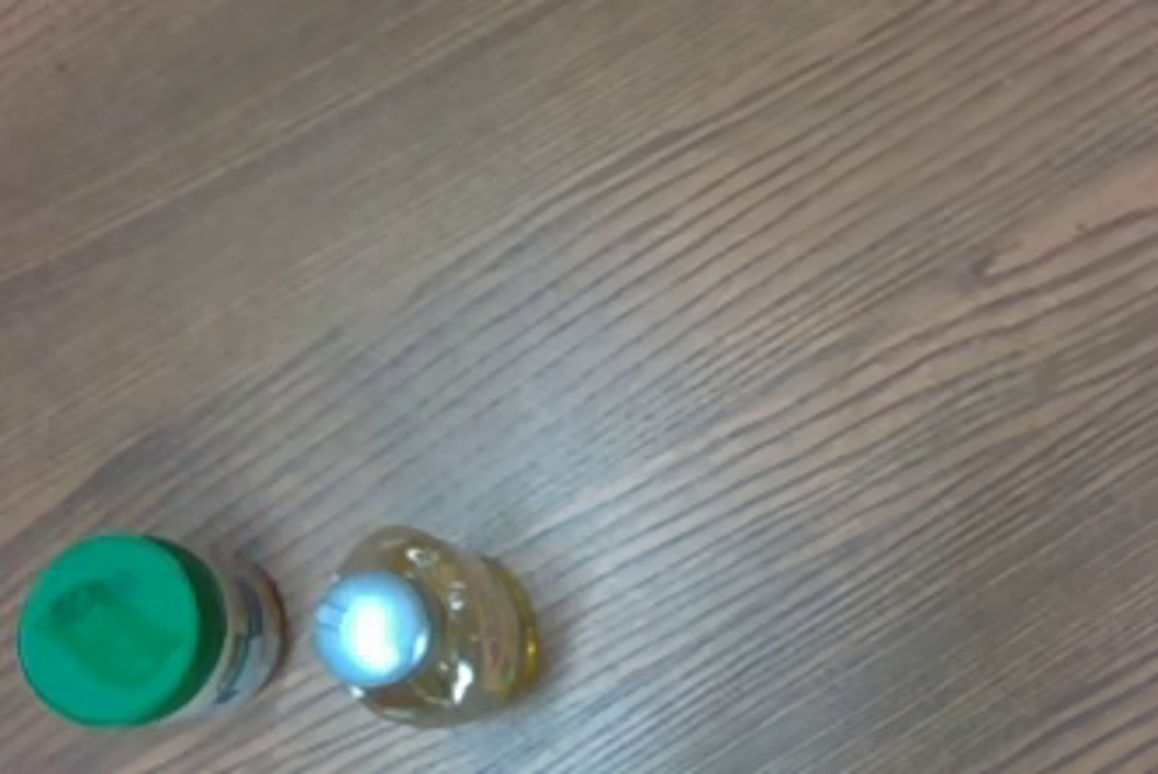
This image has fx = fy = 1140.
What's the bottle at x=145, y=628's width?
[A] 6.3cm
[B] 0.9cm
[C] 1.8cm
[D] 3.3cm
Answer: A
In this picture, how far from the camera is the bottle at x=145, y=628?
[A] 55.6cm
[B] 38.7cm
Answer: B
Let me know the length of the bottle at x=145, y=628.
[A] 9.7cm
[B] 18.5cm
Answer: A
